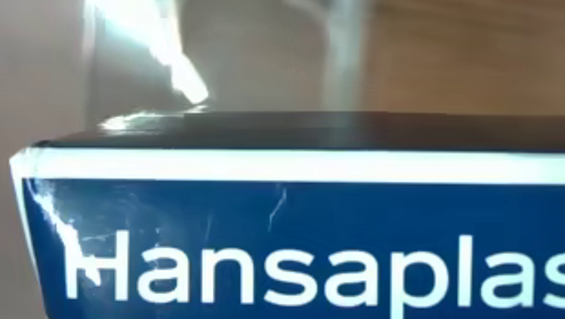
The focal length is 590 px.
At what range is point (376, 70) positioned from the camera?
23.5cm

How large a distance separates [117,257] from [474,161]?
4.0cm

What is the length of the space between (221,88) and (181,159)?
187 millimetres

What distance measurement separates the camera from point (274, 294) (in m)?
0.065

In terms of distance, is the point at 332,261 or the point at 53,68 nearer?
the point at 332,261

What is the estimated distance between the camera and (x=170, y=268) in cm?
6.7

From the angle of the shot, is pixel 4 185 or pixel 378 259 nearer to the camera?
pixel 378 259

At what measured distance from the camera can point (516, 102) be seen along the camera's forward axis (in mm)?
224

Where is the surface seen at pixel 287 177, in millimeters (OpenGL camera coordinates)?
(1, -2, -64)

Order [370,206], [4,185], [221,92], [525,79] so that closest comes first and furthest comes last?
[370,206], [525,79], [221,92], [4,185]

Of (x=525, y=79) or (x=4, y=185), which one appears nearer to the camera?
(x=525, y=79)

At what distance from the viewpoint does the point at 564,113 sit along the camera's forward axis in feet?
0.722

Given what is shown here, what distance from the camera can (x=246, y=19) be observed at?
0.243 meters

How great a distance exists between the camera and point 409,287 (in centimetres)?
6.2

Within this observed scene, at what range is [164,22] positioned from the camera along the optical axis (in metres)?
0.251

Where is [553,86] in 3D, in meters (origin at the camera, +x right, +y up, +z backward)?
(0.107, 0.029, -0.220)

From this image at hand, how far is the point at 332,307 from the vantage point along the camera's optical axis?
6.4 cm

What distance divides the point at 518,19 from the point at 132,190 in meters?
0.196

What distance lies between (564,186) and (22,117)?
254mm

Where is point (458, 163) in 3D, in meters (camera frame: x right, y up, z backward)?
(0.019, 0.000, -0.060)

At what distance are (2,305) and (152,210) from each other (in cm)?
25.7

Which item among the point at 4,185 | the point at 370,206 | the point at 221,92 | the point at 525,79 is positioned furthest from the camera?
the point at 4,185
